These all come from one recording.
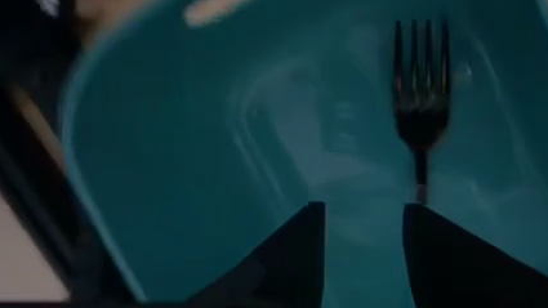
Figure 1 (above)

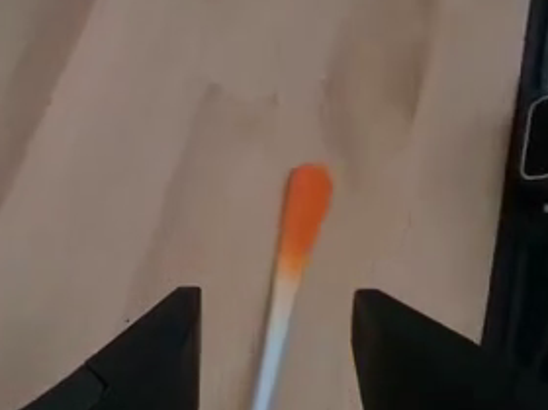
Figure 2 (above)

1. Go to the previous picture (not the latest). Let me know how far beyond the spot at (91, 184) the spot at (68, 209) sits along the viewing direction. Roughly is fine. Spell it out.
Ninety-four millimetres.
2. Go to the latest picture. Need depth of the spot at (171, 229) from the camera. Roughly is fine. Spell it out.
Two hundred eight millimetres.
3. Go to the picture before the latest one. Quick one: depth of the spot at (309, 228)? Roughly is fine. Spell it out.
Eighty-six millimetres.
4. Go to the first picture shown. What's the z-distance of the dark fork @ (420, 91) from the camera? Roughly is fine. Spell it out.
One hundred sixty-five millimetres.
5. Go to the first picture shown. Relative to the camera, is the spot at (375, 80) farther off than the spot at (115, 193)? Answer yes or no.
Yes.
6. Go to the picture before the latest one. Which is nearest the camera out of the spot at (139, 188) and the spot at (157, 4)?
The spot at (157, 4).
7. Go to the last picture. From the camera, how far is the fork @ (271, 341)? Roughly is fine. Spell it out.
Two hundred twenty millimetres.
